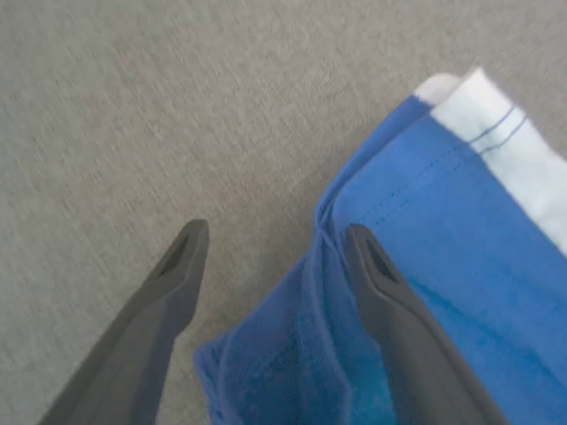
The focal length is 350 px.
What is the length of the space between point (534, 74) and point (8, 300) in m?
0.260

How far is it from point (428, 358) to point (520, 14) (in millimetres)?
200

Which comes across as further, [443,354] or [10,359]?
[10,359]

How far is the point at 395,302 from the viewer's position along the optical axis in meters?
0.082

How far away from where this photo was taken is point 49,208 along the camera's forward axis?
131mm

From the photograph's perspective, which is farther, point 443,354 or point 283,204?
point 283,204

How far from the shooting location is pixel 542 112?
0.176 meters

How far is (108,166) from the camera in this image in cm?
13.5

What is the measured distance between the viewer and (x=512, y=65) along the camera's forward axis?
17.6cm

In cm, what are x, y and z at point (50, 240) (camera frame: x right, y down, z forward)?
(-9.1, 1.1, 13.0)

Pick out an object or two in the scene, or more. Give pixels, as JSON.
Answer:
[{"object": "garment", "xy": [445, 227]}]

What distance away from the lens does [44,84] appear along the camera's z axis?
134 mm

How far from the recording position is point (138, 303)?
0.075 metres

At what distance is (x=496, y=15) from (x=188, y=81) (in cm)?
16.1

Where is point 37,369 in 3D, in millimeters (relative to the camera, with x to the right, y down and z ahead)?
(-92, 59, 126)

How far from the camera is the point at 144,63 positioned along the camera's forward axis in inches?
5.55

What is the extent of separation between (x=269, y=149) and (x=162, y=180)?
0.046 meters
